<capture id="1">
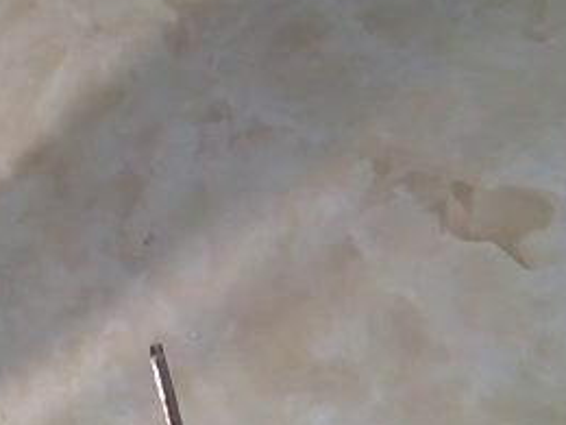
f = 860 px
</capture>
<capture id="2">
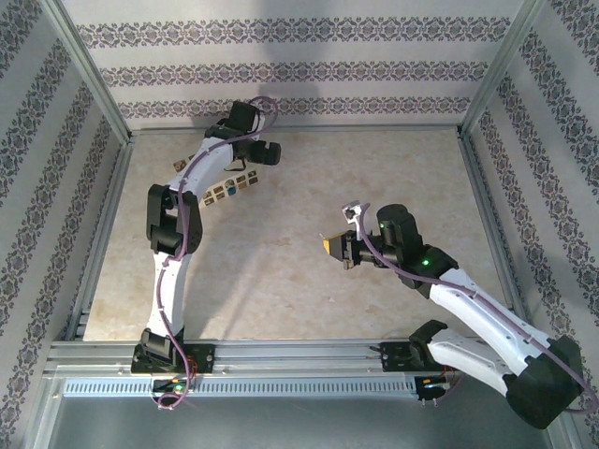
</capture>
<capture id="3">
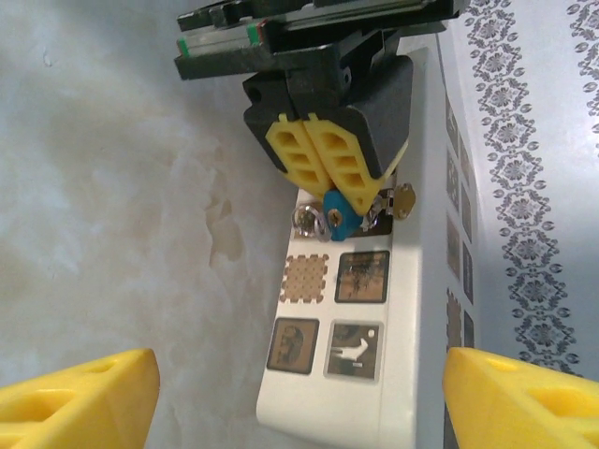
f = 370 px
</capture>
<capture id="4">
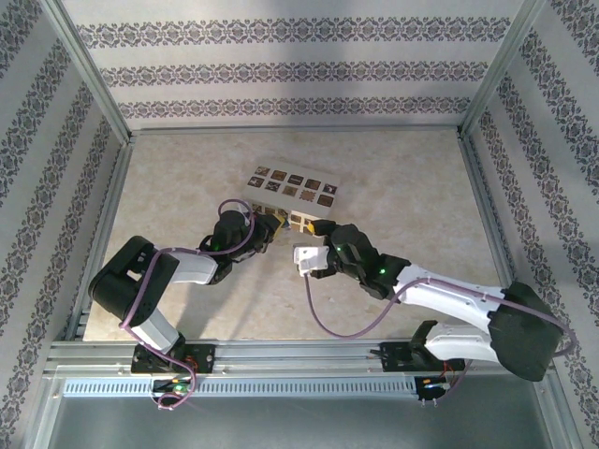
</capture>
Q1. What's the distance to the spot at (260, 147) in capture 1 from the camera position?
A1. About 382 mm from the camera.

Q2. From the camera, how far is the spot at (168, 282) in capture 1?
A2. It's about 370 mm away.

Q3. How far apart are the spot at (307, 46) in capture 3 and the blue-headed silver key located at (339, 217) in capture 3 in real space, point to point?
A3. 75 mm

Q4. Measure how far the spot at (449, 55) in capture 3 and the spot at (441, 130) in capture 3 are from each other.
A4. Straight line: 485 mm.

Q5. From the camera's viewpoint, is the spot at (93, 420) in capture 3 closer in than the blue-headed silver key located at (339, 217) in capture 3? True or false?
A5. True.

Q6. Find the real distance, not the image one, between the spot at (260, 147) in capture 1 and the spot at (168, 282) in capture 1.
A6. 72 mm or so.

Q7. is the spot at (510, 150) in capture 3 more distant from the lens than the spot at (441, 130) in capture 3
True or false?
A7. True.

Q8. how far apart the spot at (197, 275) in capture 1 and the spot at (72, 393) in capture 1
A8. About 75 mm apart.

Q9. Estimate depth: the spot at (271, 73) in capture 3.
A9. Maybe 132 mm.

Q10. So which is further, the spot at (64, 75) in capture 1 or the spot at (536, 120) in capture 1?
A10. The spot at (64, 75) in capture 1 is deeper.

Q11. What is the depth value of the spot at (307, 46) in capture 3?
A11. Maybe 120 mm.

